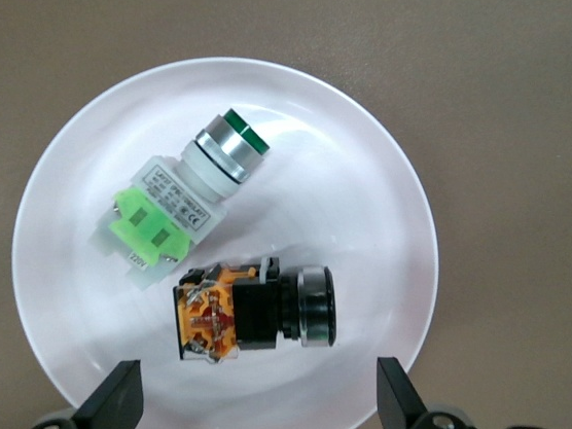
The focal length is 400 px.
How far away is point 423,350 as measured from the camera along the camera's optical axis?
0.20m

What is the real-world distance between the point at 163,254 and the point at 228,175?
4.2 cm

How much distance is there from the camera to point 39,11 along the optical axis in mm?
174

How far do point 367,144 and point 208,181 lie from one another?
0.232 ft

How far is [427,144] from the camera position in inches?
7.39

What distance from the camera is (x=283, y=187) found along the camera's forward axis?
0.607 ft

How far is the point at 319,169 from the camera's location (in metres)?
0.18

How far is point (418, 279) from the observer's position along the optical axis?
181 mm

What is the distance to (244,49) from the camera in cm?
17.9

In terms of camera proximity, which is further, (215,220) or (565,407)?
(565,407)

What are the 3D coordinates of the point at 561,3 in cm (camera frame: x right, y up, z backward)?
(12.5, 9.6, -18.2)

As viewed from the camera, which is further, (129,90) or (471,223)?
(471,223)

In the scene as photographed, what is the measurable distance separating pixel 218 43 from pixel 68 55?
67mm

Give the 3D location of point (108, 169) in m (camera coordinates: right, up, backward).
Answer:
(-0.079, 0.020, -0.176)

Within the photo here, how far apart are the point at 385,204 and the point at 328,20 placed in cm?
8.7

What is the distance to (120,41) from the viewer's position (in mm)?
177

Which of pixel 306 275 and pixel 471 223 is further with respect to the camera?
pixel 471 223

